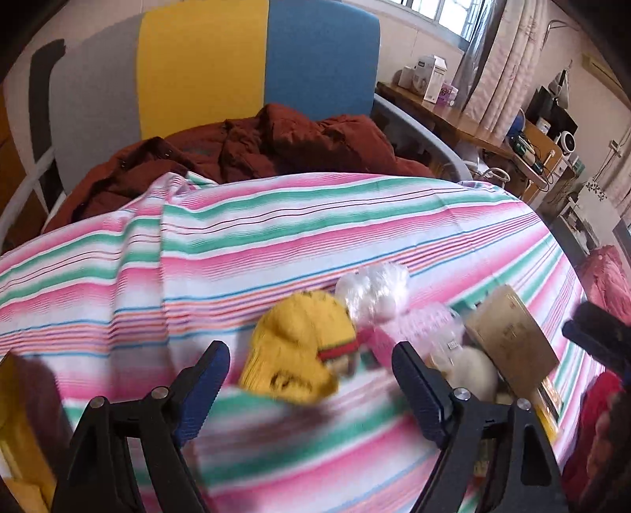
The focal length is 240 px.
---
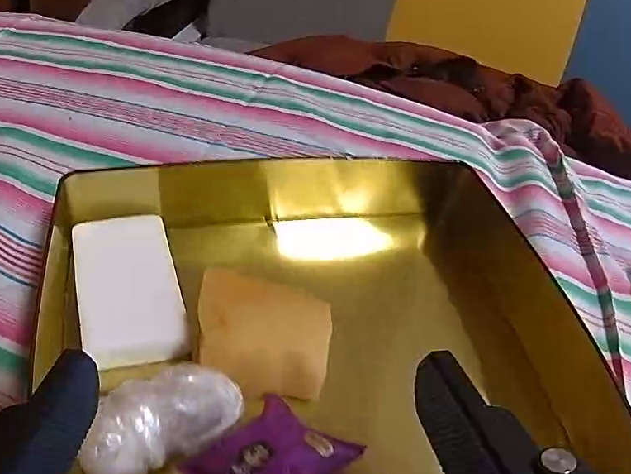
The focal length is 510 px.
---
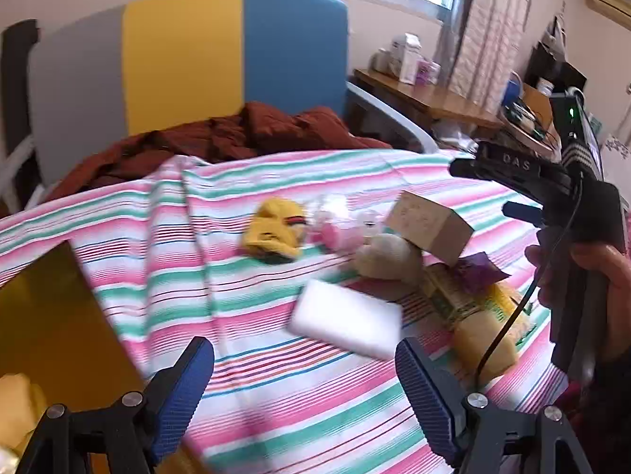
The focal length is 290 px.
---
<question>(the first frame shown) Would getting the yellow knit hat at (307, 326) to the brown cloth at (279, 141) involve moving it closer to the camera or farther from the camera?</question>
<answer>Farther.</answer>
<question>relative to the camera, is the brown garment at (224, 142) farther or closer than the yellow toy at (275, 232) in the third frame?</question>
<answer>Farther.</answer>
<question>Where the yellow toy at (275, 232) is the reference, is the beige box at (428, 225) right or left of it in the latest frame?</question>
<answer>Right.</answer>
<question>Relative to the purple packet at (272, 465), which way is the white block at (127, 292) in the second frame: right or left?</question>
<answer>Left.</answer>
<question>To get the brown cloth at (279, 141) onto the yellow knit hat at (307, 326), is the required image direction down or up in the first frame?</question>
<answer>Down.</answer>
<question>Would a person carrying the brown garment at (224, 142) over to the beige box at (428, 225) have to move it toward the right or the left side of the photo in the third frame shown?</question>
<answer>Right.</answer>
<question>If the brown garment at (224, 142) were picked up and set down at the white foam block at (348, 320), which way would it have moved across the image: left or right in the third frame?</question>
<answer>Right.</answer>
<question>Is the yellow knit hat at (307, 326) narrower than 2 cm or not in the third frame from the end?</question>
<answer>No.</answer>
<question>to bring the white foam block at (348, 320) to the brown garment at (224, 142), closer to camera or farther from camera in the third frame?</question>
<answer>Farther.</answer>
